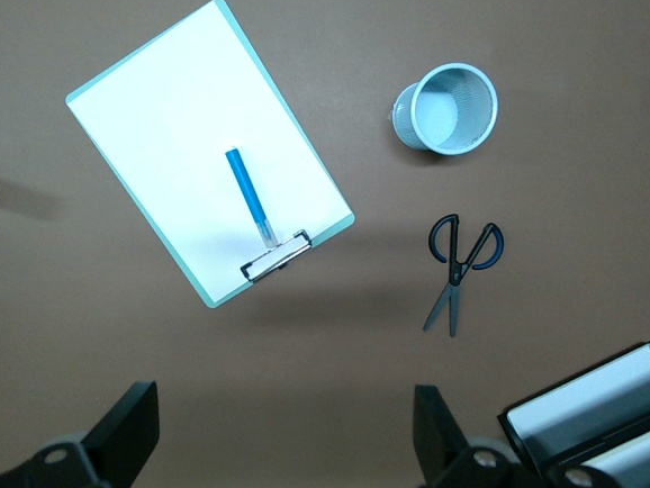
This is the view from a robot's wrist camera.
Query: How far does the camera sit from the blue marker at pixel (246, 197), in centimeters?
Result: I'd estimate 52.6 cm.
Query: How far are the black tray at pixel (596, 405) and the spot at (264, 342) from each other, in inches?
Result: It comes to 18.2 in.
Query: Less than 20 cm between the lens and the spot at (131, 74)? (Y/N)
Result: N.
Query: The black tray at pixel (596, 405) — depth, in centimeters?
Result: 59.9 cm or so.
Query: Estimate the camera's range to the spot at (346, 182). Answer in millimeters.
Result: Approximately 544 mm.
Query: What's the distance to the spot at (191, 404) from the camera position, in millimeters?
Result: 586 mm, roughly.
